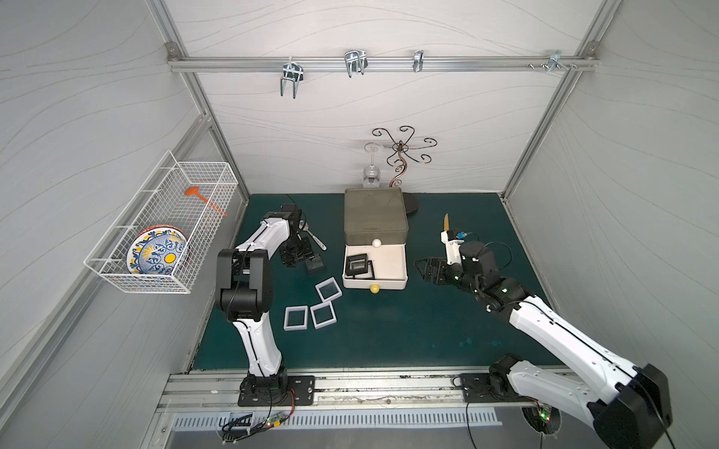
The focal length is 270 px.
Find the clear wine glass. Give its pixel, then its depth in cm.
(371, 176), 98.9 cm
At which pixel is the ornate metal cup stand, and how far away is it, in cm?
(401, 148), 94.6 cm
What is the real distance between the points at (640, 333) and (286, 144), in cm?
110.6
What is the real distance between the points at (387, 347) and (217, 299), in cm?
52.3
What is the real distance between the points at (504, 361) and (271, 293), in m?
0.588
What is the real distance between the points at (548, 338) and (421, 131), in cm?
75.0
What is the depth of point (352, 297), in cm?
92.8
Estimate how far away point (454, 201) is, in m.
1.208
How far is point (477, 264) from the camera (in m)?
0.590
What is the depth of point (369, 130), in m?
1.012
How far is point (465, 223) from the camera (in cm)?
113.9
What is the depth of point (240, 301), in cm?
52.2
